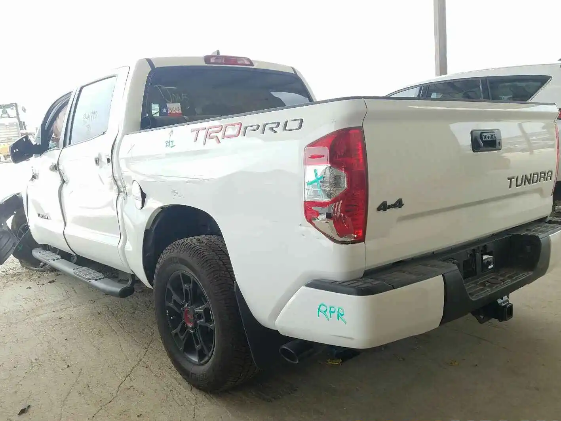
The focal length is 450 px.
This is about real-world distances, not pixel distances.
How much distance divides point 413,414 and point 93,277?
8.08ft

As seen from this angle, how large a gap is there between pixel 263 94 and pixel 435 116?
2.01 m

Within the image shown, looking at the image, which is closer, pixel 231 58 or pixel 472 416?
pixel 472 416

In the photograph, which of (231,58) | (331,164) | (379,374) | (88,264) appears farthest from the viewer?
(88,264)

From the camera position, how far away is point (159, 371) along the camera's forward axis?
110 inches

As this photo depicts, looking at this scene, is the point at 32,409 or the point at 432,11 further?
the point at 432,11

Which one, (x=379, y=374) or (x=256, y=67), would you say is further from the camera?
(x=256, y=67)

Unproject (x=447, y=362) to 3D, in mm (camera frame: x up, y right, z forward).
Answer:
(-903, 991, 2683)

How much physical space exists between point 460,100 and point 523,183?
68 centimetres

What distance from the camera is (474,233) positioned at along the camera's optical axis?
84.6 inches

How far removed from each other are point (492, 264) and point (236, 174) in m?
1.34

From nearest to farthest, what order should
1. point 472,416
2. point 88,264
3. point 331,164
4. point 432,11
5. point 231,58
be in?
point 331,164 < point 472,416 < point 231,58 < point 88,264 < point 432,11

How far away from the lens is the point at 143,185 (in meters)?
2.68

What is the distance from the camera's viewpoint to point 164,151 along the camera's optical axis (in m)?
2.47

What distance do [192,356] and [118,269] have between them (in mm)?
1039

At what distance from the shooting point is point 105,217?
10.4 feet

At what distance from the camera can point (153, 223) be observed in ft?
8.91

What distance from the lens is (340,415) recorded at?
2246 mm

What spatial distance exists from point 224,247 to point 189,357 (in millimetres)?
719

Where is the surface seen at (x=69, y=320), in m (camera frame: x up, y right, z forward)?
(-0.92, -1.77, 3.73)

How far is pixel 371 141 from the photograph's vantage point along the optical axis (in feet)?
5.47

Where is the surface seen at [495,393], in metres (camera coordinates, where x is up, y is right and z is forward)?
(-0.95, 1.12, 2.35)

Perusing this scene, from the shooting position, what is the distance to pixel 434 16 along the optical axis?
336 inches
